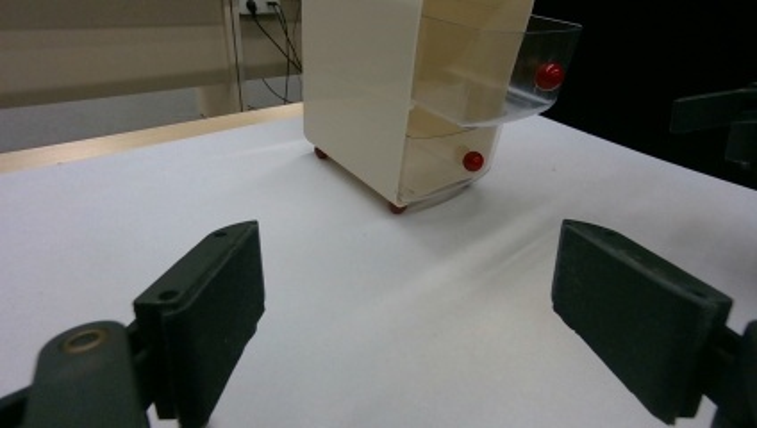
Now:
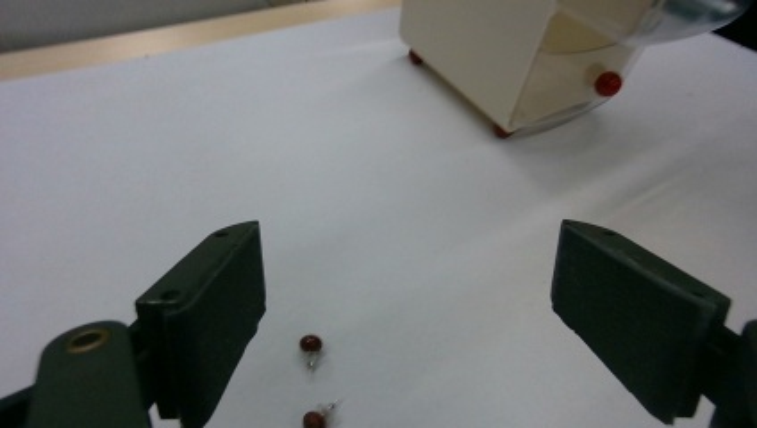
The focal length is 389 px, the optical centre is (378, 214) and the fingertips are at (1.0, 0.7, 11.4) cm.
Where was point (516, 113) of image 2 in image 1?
[402, 189]
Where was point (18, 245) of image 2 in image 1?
out of view
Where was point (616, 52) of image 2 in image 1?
[475, 135]
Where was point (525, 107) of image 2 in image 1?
[411, 185]
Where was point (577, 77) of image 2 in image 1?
[449, 157]
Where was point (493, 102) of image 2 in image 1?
[383, 183]
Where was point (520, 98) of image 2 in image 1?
[402, 177]
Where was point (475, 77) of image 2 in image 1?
[366, 163]
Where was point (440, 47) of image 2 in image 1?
[336, 141]
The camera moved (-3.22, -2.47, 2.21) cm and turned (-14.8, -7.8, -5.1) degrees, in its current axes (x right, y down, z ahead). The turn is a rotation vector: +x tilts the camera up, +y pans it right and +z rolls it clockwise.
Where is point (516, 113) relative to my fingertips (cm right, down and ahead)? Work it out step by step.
In image 1: (402, 189)
Lens distortion: small
With the camera's turn undone = (402, 189) rotated by (14.8, 7.8, 5.1) degrees = (466, 87)
Disparity in x = 466 − 516 = -50 px
Pixels from centre = 466 − 378 = 88 px
Depth = (focal length × move right − pixels from centre × move ahead) ÷ disparity = (389 × (-3.22) − 88 × 2.21) ÷ (-50) = (-1252.58 − 194.48) ÷ (-50) = -1447.06 ÷ (-50) = 28.9 cm
Right of the camera = (x − centre x) × depth ÷ focal length = (516 − 378) × 28.9 ÷ 389 = 10.3 cm
Down from the camera = (y − centre y) × depth ÷ focal length = (113 − 214) × 28.9 ÷ 389 = -7.5 cm
From the fingertips = (right, down, depth) − fingertips = (10.3, -7.5, 28.9) − (1.0, 0.7, 11.4) = (9.3, -8.2, 17.5) cm
Would the fingertips close on that exact spot? no
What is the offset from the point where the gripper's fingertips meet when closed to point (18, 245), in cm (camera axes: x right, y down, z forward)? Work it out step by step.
In image 1: out of view, so can't triangulate
Depth by eye ≈ 23.1 cm
Right of the camera ≈ -21.6 cm
Down from the camera ≈ 1.9 cm
From the fingertips = (right, down, depth) − fingertips = (-21.6, 1.9, 23.1) − (1.0, 0.7, 11.4) = (-22.6, 1.2, 11.7) cm
Would the fingertips close on that exact spot? no
